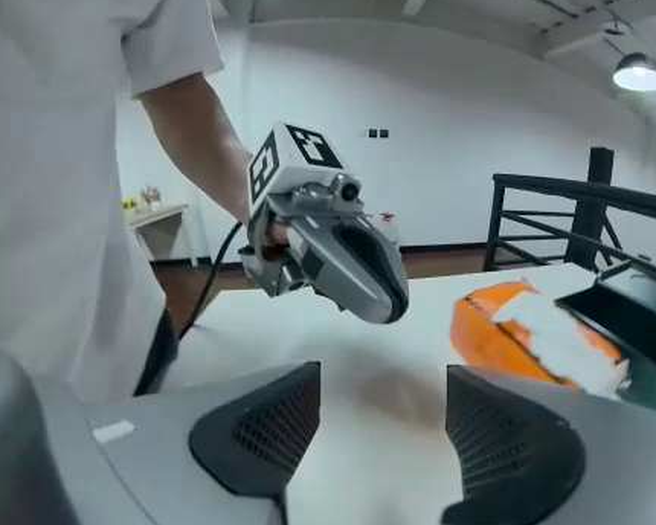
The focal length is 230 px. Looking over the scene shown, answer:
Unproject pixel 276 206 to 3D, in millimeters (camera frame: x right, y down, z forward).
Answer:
(-40, -43, 178)

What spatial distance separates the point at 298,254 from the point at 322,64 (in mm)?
2940

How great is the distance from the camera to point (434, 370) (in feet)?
0.745

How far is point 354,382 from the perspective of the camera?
23.4cm

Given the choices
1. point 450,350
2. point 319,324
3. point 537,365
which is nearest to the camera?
point 537,365

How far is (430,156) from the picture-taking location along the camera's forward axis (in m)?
2.335

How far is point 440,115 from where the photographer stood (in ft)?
7.085

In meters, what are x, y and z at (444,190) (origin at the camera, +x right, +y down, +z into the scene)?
(1.372, -0.880, 2.438)

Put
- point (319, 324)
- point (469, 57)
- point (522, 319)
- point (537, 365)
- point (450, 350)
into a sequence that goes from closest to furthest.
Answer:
1. point (537, 365)
2. point (522, 319)
3. point (450, 350)
4. point (319, 324)
5. point (469, 57)

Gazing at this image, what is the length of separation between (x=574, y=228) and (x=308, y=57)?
10.342ft

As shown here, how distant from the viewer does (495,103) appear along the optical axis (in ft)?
6.511

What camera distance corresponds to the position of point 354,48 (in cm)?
202.2

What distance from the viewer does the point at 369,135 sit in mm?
2346

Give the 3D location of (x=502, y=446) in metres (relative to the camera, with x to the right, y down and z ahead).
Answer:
(0.051, 0.060, 0.048)

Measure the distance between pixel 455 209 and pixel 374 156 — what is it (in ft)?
3.906

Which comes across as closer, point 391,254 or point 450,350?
point 391,254

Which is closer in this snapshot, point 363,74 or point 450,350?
point 450,350

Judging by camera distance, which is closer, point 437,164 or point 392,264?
point 392,264

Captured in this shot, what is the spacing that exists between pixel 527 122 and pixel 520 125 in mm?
121

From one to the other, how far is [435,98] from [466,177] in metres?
1.024

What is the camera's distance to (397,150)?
2.365m

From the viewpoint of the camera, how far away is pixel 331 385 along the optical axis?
0.235m

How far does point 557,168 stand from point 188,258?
5.350 metres
